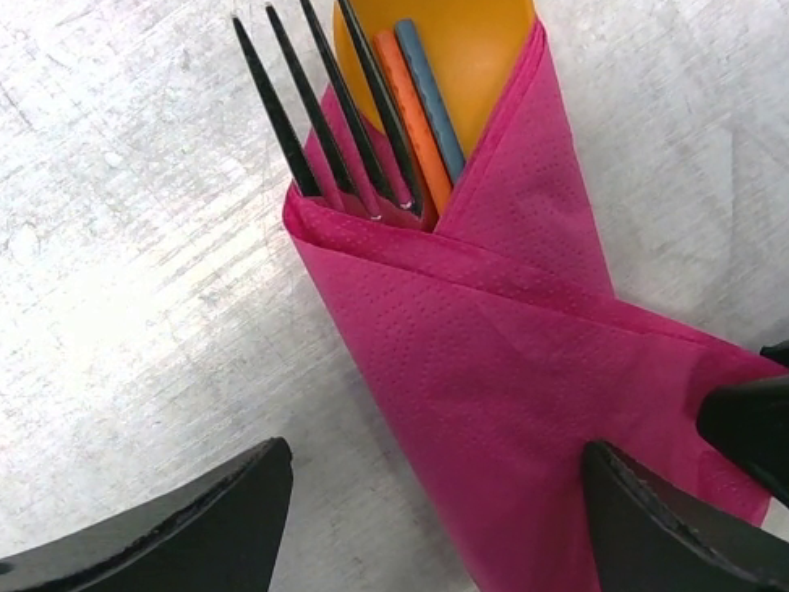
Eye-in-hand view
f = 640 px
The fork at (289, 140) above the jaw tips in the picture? Yes.
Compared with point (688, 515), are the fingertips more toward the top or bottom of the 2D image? Top.
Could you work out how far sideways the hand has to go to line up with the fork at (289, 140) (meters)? 0.03 m to the left.
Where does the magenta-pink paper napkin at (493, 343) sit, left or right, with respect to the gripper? Right.
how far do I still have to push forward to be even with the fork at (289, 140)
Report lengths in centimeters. About 4 cm.
